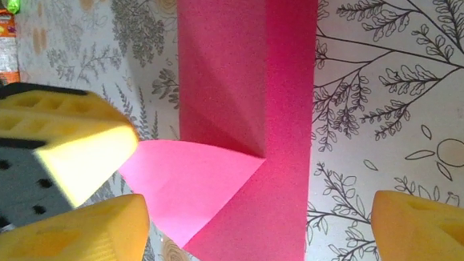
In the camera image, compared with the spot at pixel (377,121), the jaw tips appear lower.
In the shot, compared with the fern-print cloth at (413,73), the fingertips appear lower.
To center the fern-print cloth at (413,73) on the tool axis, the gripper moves 5 centimeters to the right and 3 centimeters up.
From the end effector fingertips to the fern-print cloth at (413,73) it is 6 centimeters.
